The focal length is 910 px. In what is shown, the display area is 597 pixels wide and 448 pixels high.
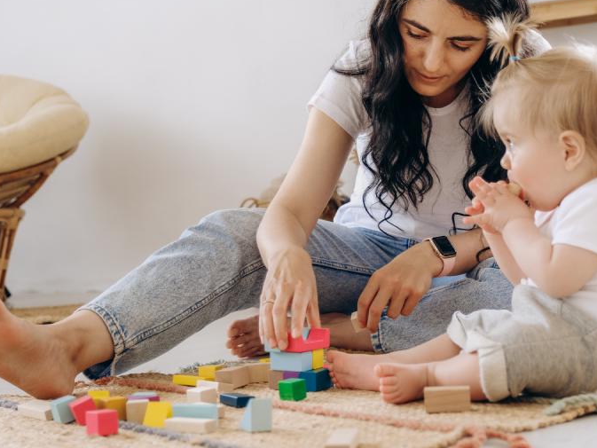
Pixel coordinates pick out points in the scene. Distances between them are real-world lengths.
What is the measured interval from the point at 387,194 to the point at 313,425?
65 cm

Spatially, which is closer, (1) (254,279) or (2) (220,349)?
(1) (254,279)

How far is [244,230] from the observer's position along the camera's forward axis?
51.1 inches

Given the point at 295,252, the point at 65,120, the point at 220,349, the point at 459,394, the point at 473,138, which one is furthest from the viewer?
the point at 65,120

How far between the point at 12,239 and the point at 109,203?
22.8 inches

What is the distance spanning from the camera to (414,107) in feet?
4.66

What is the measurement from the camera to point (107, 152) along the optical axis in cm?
332

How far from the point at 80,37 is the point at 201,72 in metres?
0.52

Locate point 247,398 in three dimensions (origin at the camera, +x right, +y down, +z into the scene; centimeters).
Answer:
(-6, 20, 104)

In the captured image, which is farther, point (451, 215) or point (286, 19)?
point (286, 19)

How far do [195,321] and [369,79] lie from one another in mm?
458

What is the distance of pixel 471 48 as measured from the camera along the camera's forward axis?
1.29m

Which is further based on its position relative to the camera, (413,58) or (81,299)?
(81,299)

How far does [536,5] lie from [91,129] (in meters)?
1.65

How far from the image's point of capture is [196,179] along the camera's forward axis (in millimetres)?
3205

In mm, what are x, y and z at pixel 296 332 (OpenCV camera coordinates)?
(-2, 129, 1080)

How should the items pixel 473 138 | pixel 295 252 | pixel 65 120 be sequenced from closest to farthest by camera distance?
pixel 295 252
pixel 473 138
pixel 65 120

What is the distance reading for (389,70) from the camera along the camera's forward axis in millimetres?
1346

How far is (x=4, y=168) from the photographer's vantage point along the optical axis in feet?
8.58

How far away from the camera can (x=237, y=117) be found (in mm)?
3147

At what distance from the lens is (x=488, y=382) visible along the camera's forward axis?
3.19 ft

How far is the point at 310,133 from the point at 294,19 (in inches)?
68.6

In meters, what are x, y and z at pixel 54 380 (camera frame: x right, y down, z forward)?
(-0.29, 0.19, 1.09)
